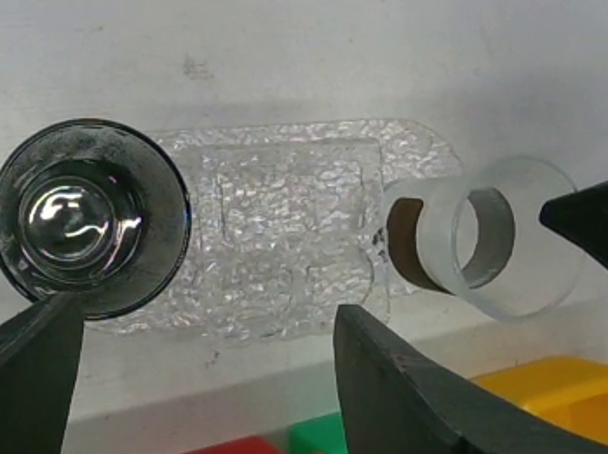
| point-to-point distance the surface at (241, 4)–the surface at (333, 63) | 0.070 m |
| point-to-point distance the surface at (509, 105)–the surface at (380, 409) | 0.437 m |
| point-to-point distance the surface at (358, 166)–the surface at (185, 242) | 0.193 m |
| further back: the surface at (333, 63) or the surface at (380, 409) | the surface at (333, 63) |
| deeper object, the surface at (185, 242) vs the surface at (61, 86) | the surface at (61, 86) |
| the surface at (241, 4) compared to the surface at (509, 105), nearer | the surface at (241, 4) |
